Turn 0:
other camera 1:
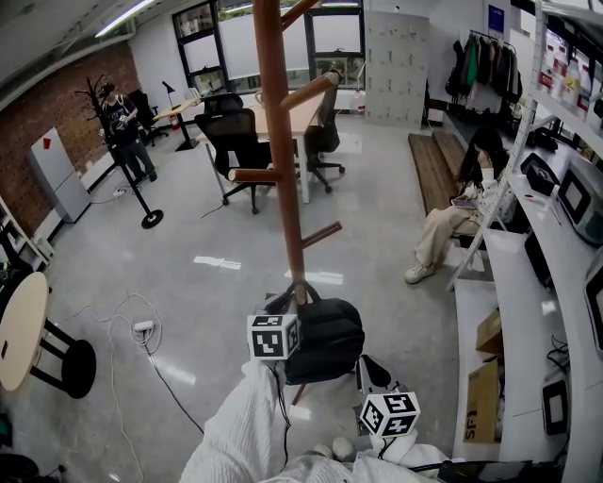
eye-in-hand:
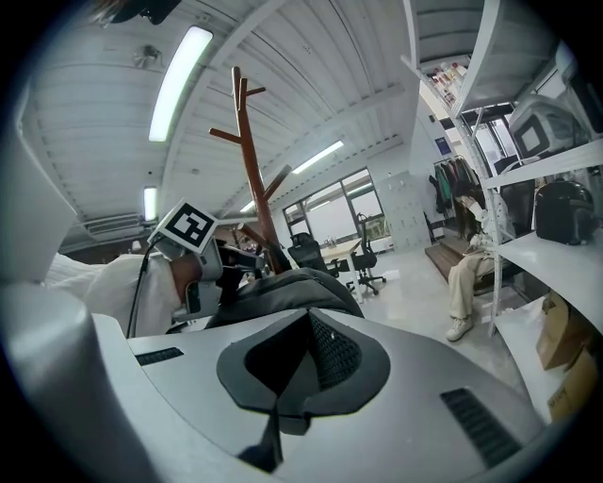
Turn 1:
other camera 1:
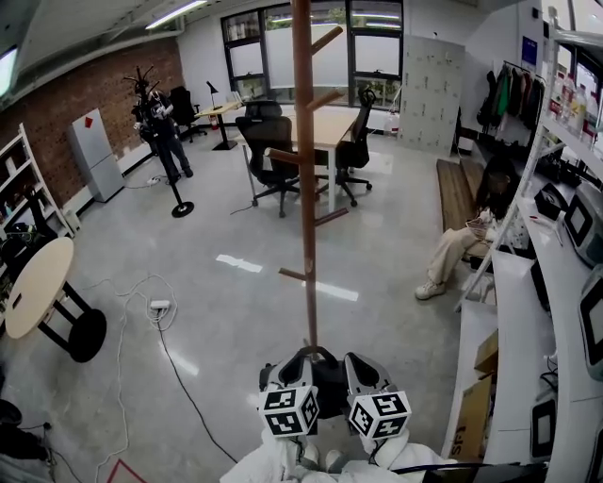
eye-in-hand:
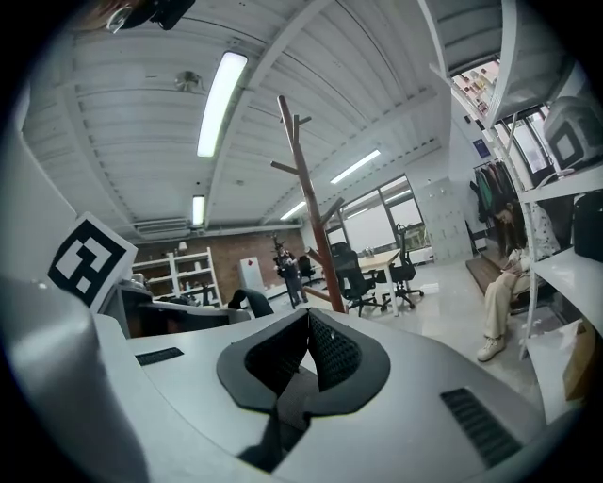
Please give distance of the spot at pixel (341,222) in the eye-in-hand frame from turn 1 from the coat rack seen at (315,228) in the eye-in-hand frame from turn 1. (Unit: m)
4.56 meters
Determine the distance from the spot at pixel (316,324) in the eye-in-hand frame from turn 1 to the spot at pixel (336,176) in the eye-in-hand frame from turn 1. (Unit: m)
3.18 meters
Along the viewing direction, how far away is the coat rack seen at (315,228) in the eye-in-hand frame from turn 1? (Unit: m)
0.39 meters
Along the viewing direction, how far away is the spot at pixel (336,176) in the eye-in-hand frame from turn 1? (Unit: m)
2.87 meters
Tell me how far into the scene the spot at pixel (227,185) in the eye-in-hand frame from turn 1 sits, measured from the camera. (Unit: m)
2.60 meters
